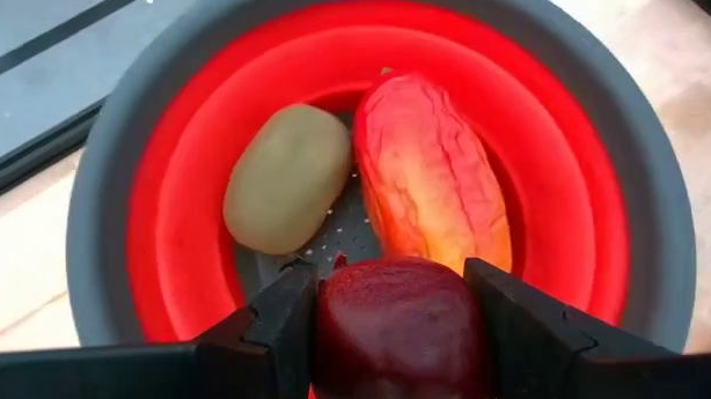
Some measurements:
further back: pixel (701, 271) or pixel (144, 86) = pixel (701, 271)
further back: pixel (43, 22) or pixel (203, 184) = pixel (43, 22)
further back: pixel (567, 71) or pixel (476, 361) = pixel (567, 71)
